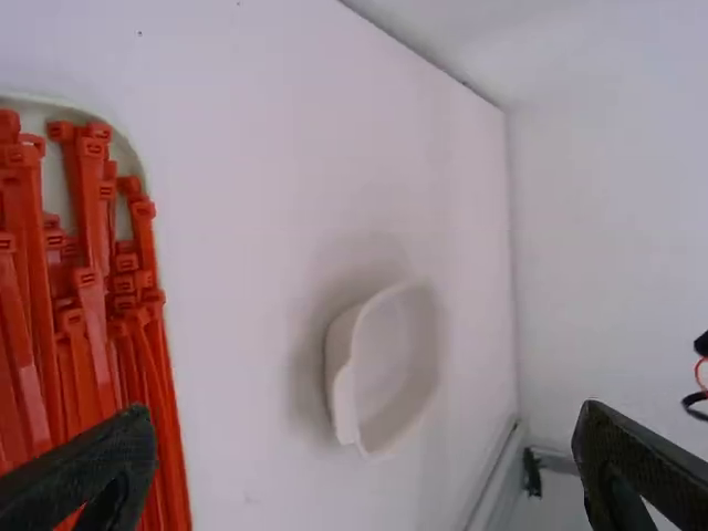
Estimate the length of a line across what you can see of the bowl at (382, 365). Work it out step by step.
True size ≈ 14.0 cm
Opposite edges: (381, 290), (381, 451)
Size in the image = 451 − 290 = 161 px
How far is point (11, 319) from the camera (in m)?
0.16
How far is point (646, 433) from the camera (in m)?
0.07
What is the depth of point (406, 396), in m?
0.46
